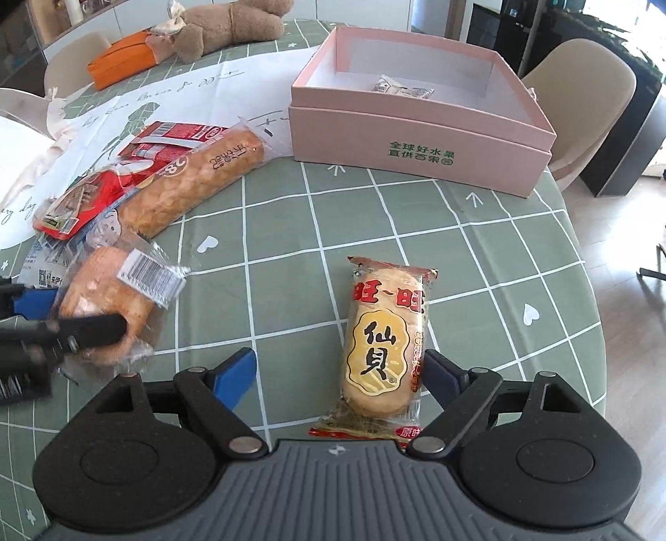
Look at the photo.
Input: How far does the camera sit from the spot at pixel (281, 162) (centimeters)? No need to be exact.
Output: 24 centimeters
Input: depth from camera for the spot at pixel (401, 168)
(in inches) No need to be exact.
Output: 9 inches
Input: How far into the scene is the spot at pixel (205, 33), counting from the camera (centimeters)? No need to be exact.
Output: 35 centimeters
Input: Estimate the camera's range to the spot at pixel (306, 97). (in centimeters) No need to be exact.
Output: 18 centimeters
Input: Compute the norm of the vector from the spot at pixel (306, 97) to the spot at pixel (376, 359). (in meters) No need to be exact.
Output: 0.17 meters
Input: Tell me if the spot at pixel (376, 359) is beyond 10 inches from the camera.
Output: no
